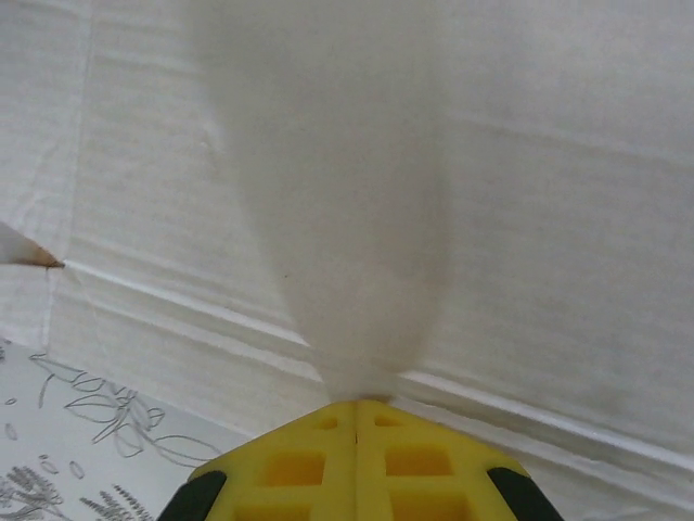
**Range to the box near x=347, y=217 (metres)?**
0.091 metres

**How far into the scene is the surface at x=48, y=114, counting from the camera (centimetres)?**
10.8 centimetres

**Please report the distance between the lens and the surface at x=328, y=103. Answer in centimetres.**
9.0 centimetres

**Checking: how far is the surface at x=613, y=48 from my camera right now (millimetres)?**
75 millimetres

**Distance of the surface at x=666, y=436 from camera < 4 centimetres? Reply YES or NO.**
NO

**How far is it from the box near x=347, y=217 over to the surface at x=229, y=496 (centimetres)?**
5.6 centimetres

